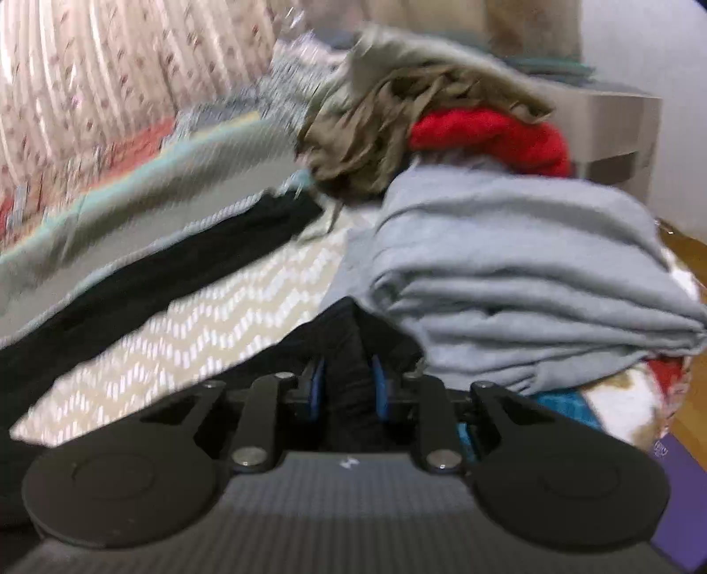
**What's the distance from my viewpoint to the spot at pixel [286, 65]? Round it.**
89 cm

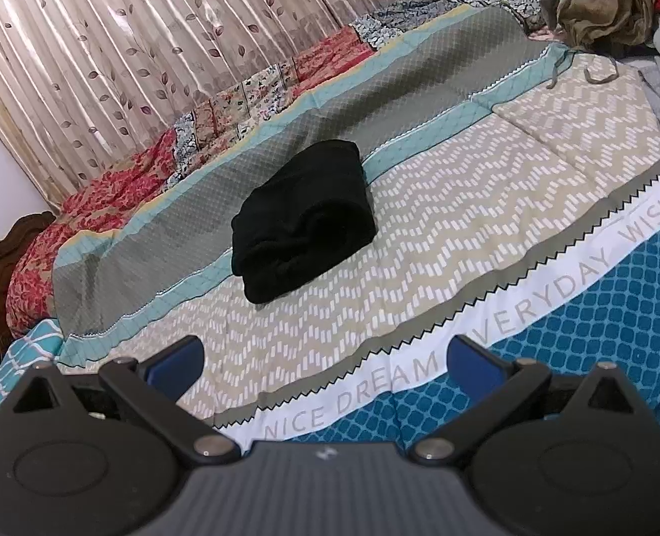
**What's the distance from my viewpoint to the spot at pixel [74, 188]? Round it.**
136 cm

